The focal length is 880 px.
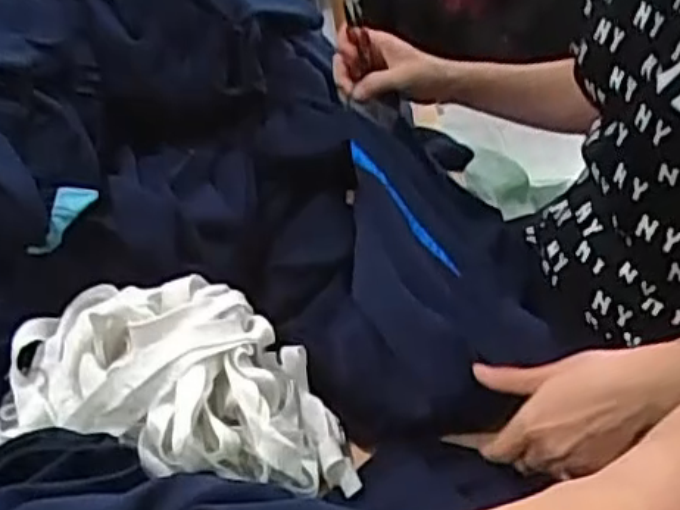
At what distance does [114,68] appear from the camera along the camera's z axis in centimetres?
85.1

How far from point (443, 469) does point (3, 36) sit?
0.53 m

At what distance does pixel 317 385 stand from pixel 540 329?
0.616ft

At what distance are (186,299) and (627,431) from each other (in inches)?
13.08

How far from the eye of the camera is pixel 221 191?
811 mm

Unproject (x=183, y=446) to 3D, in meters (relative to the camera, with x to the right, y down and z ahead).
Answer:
(-0.102, 0.125, 0.582)

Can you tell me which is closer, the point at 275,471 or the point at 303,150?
the point at 275,471

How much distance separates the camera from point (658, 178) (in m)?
0.69

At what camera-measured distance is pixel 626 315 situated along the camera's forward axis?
0.76 metres

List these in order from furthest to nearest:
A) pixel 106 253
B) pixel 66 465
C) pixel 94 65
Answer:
1. pixel 94 65
2. pixel 106 253
3. pixel 66 465

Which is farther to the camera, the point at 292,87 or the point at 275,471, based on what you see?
the point at 292,87

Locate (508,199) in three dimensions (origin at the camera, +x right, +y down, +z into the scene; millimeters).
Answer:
(367, -122, 1910)

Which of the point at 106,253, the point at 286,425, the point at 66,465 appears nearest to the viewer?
the point at 66,465

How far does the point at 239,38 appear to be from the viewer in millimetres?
842

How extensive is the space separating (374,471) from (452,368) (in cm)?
10.1

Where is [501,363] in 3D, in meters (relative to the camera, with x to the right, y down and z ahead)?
(0.122, 0.082, 0.668)

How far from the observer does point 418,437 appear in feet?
2.29

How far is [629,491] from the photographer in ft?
0.68

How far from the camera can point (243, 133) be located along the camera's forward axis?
34.11 inches

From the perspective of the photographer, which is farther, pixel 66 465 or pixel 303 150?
pixel 303 150

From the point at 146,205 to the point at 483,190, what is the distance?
119.5 centimetres

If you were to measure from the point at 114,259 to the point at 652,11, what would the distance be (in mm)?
487

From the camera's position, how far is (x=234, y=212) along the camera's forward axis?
81.0cm
